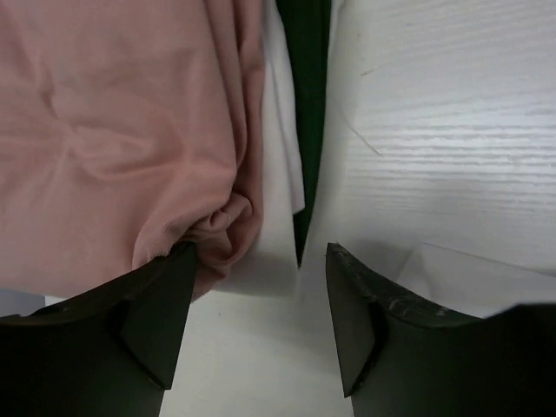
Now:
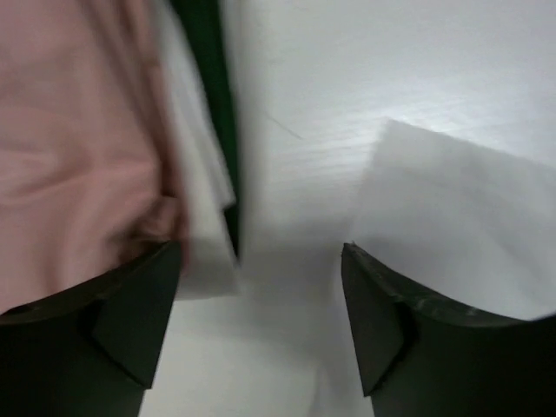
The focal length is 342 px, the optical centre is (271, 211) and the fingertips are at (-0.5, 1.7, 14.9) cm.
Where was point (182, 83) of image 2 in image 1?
[278, 89]
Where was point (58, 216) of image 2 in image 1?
[144, 196]
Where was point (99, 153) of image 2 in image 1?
[188, 148]
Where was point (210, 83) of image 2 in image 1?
[303, 90]
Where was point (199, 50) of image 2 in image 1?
[299, 57]
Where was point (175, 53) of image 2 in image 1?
[274, 60]
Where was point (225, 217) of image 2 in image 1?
[293, 221]
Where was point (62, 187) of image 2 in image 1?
[153, 171]
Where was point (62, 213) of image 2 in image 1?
[148, 194]
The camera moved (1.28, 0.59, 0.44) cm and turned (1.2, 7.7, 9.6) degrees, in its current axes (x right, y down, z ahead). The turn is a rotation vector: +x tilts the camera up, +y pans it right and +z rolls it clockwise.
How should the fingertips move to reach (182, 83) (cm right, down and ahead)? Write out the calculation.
In image 1: (278, 89)
Lens distortion: small
With the camera's turn undone = (278, 89) rotated by (-1.2, -7.7, -9.6) degrees = (212, 100)
Parallax in x = 212 - 182 = 30 px
Pixels from centre = 212 - 271 = -59 px
Depth = (focal length × move right - pixels from centre × move ahead) / parallax = (342 × 1.28 - (-59) × 0.44) / 30 = (437.76 - (-25.96)) / 30 = 463.72 / 30 = 15.5 cm
Right of the camera = (x - centre x) × depth / focal length = (182 - 271) × 15.5 / 342 = -4.0 cm
Down from the camera = (y - centre y) × depth / focal length = (83 - 211) × 15.5 / 342 = -5.8 cm
From the fingertips = (right, down, depth) - fingertips = (-4.0, -5.8, 15.5) - (-0.5, 1.7, 14.9) = (-3.5, -7.5, 0.6) cm
If I closed now, would that point be between the fingertips? no
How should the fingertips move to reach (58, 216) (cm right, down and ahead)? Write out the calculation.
In image 1: (144, 196)
Lens distortion: small
With the camera's turn undone = (144, 196) rotated by (-1.2, -7.7, -9.6) degrees = (89, 229)
Parallax in x = 89 - 58 = 31 px
Pixels from centre = 89 - 271 = -182 px
Depth = (focal length × move right - pixels from centre × move ahead) / parallax = (342 × 1.28 - (-182) × 0.44) / 31 = (437.76 - (-80.08)) / 31 = 517.84 / 31 = 16.7 cm
Right of the camera = (x - centre x) × depth / focal length = (58 - 271) × 16.7 / 342 = -10.4 cm
Down from the camera = (y - centre y) × depth / focal length = (216 - 211) × 16.7 / 342 = 0.2 cm
From the fingertips = (right, down, depth) - fingertips = (-10.4, 0.2, 16.7) - (-0.5, 1.7, 14.9) = (-9.9, -1.5, 1.8) cm
If I closed now, would that point be between the fingertips? no
